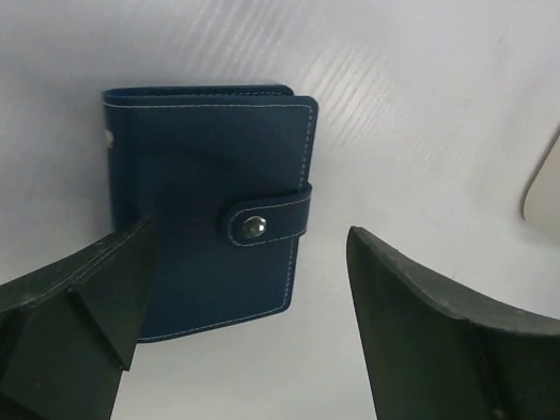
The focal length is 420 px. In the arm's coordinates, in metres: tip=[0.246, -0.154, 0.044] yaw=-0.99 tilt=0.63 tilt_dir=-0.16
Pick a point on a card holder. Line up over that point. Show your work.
Card holder: at (211, 160)
Where the gripper would land: (228, 207)
Error right in the picture: about -0.006 m
Error up in the picture: about 0.020 m
Picture right, in the arm's axes = (cos(yaw), sin(yaw)) = (cos(-0.99), sin(-0.99)) = (0.549, -0.836)
Picture up, in the arm's axes = (-sin(yaw), cos(yaw)) = (0.836, 0.549)
Move = error right * picture right + error up * picture up = -0.006 * (0.549, -0.836) + 0.020 * (0.836, 0.549) = (0.013, 0.016) m
Goal = tip + move = (0.246, -0.154) + (0.013, 0.016) = (0.259, -0.138) m
Length of the move = sqrt(0.013^2 + 0.016^2) = 0.021 m
Already lined up (within 0.02 m)? 0.021 >= 0.02, so no
